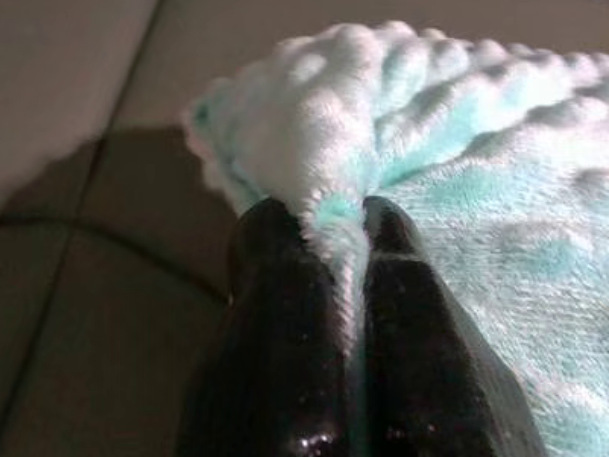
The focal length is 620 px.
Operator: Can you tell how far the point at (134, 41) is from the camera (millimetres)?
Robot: 384 mm
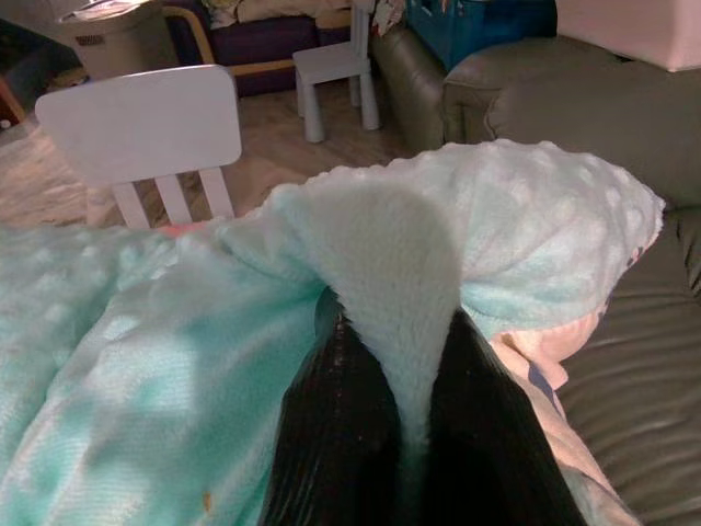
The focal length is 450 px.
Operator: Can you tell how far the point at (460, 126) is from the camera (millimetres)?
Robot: 990 mm
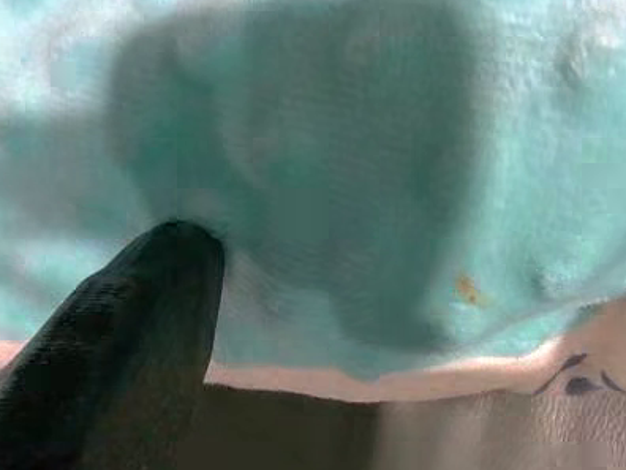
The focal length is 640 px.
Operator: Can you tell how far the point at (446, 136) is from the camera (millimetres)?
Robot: 75 mm
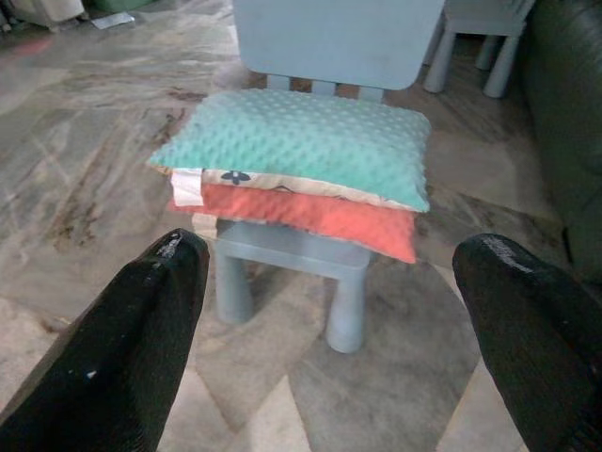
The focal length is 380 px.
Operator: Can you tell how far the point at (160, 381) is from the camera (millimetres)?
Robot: 72 mm
